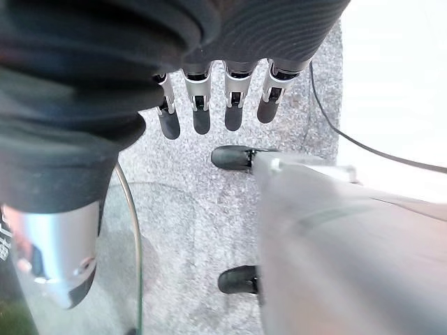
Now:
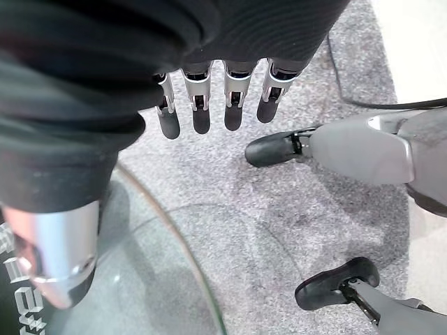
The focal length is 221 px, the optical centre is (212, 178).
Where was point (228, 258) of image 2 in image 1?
[173, 235]
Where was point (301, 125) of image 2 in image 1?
[261, 145]
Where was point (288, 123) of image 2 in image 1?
[252, 141]
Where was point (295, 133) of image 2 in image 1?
[253, 150]
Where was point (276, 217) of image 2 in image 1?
[222, 212]
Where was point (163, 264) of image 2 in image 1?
[117, 225]
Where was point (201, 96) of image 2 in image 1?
on the gripper
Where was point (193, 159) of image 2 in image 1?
[168, 145]
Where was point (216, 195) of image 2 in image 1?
[179, 181]
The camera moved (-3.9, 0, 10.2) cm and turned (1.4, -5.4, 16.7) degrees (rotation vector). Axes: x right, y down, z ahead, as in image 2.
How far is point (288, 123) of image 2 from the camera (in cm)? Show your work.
In image 1: (252, 141)
Lens distortion: small
Corrected for the turn = (252, 141) rotated by (-1.4, 5.4, -16.7) degrees = (262, 133)
Shift in x = 262 - 288 = -26 px
Pixels from centre = 262 - 212 = 50 px
Depth = (focal length * move right - pixels from centre * move ahead) / shift = (221 * (-3.9) - 50 * 10.2) / (-26) = (-861.9 - 510) / (-26) = -1371.9 / (-26) = 52.8 cm
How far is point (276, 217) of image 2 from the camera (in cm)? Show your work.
In image 1: (222, 212)
Lens distortion: small
Corrected for the turn = (222, 212) rotated by (-1.4, 5.4, -16.7) degrees = (253, 210)
Shift in x = 253 - 276 = -23 px
Pixels from centre = 253 - 212 = 41 px
Depth = (focal length * move right - pixels from centre * move ahead) / shift = (221 * (-3.9) - 41 * 10.2) / (-23) = (-861.9 - 418.2) / (-23) = -1280.1 / (-23) = 55.7 cm
